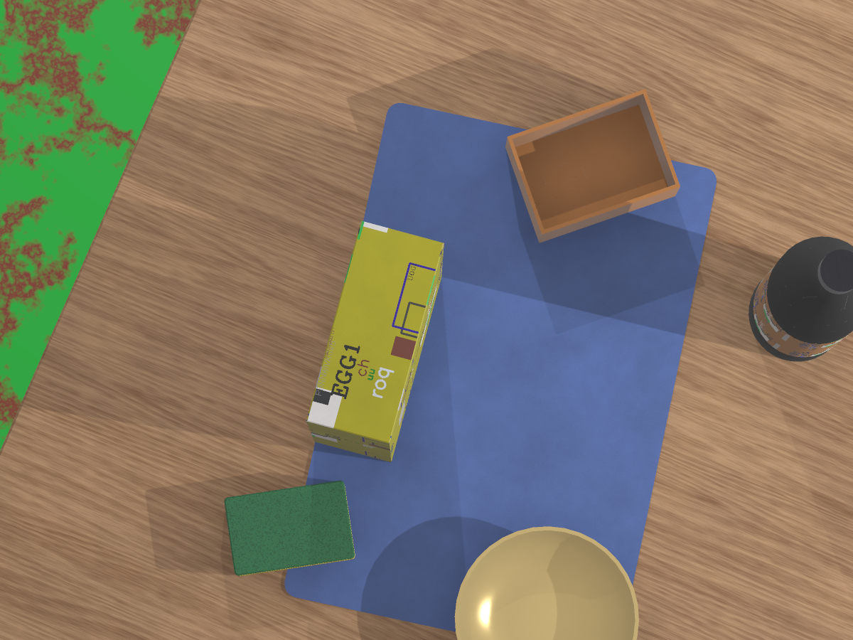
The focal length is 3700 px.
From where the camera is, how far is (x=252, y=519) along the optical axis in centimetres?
285.2

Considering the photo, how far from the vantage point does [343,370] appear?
8.734 ft

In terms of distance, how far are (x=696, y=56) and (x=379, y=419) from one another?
453mm

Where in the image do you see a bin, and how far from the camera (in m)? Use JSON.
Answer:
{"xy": [592, 166], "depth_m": 2.902}

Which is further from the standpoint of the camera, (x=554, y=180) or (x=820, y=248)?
(x=554, y=180)

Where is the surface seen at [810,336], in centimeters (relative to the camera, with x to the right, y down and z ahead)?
(28.1, 1.2, 270.6)

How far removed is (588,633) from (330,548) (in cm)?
21.1

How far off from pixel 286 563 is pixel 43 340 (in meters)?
0.79

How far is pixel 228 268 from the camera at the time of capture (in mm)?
2898

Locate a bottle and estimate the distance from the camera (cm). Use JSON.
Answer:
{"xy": [805, 300], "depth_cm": 267.2}

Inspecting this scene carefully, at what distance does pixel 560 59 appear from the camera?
2.92 meters

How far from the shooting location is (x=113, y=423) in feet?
9.47

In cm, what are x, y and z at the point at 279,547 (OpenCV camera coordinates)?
(-11.4, 17.5, 284.9)

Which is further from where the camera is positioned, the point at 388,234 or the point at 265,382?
the point at 265,382

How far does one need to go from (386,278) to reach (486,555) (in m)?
0.28

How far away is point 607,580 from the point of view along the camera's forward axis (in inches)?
112.49

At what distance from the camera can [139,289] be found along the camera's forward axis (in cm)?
289.6

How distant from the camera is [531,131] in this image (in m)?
2.85
